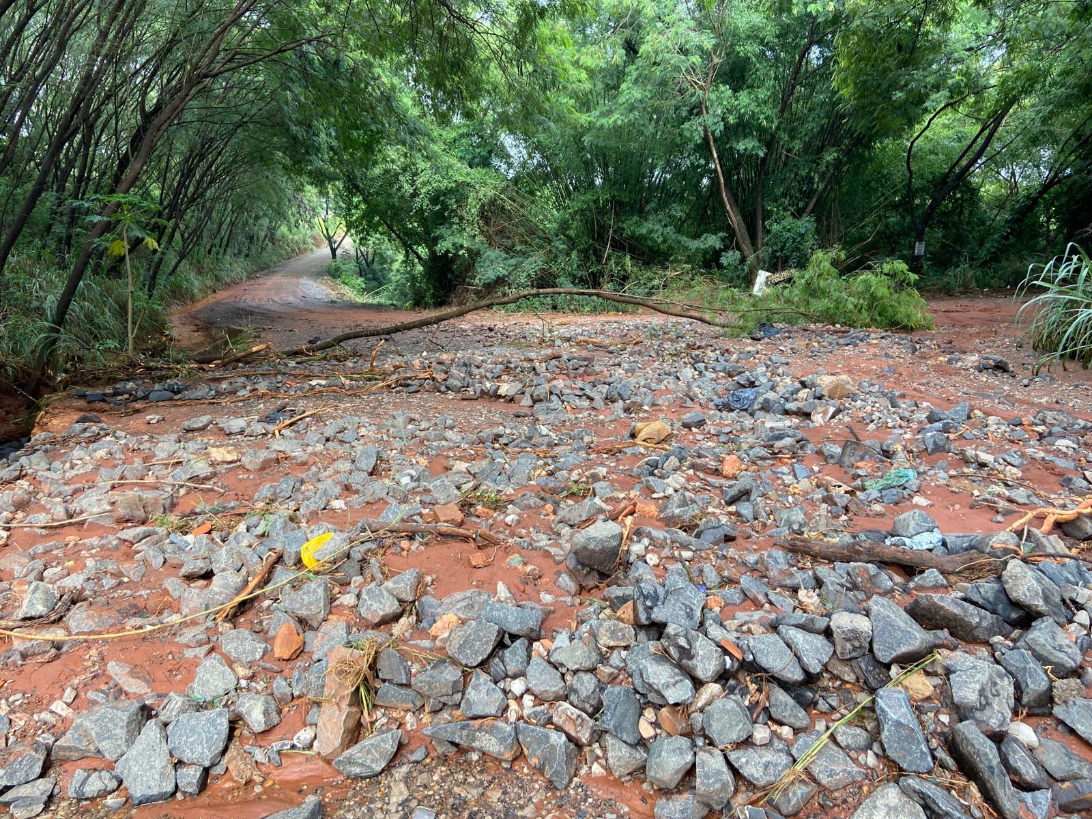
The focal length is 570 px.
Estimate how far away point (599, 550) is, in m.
1.862
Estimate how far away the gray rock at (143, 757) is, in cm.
130.8
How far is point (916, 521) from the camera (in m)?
1.991
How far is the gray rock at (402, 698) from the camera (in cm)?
147.5
